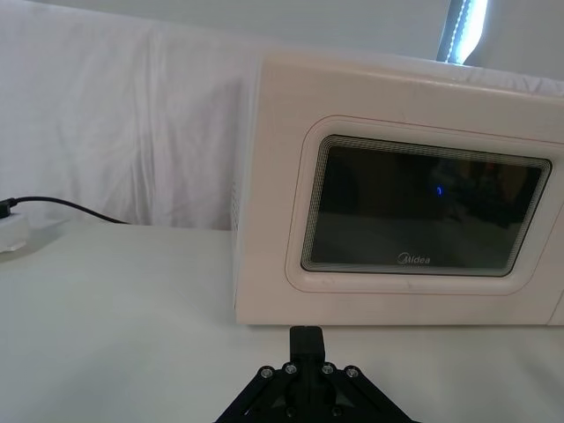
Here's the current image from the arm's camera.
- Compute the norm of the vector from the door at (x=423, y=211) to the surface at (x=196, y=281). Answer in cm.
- Looks like 25.9 centimeters.
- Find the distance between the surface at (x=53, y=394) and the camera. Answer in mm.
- Maybe 246 millimeters.
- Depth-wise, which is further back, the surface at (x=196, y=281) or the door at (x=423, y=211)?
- It would be the surface at (x=196, y=281).
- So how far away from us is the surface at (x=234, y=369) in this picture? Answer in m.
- 0.289 meters.
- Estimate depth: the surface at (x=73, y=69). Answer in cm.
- 51.5 centimeters.
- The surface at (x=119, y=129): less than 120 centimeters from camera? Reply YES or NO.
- YES.
